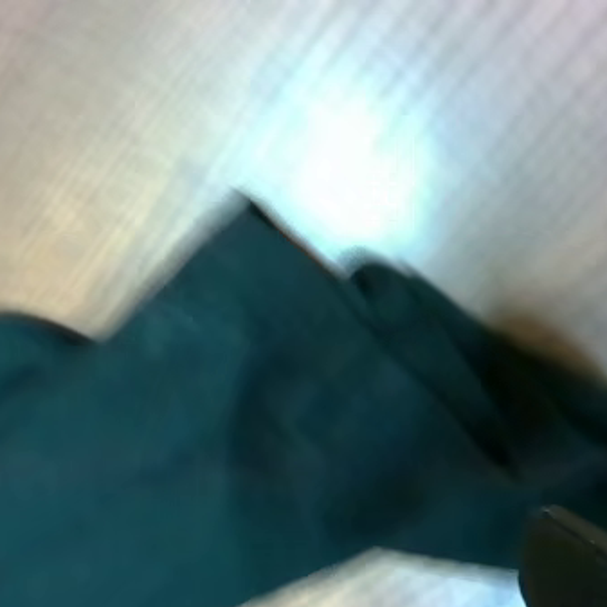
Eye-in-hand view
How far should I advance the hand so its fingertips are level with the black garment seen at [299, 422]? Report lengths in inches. 4.7
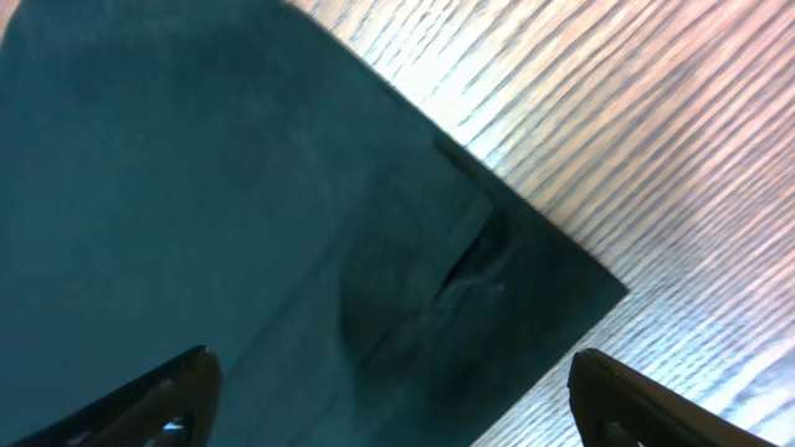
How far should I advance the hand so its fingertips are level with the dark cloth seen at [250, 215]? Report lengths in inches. 4.0
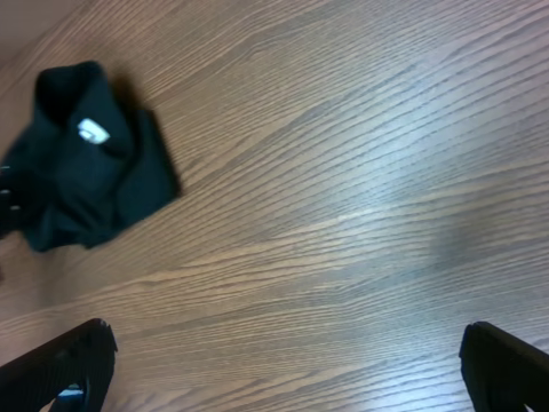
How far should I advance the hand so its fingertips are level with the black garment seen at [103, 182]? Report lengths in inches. 14.1
